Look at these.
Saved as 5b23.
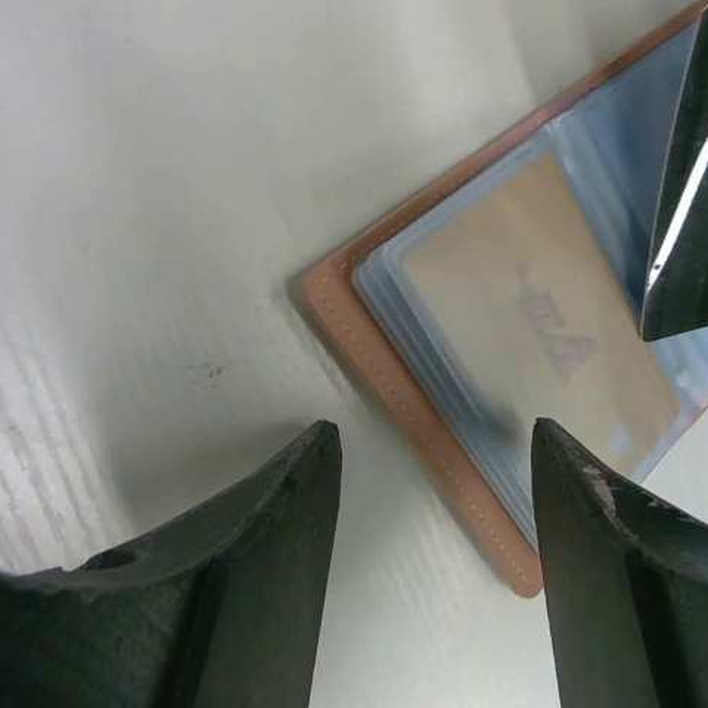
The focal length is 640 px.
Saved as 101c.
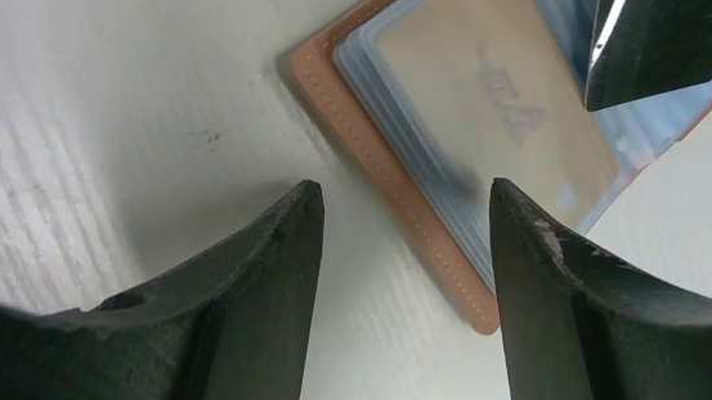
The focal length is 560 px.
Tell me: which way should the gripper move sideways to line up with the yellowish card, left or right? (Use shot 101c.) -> right
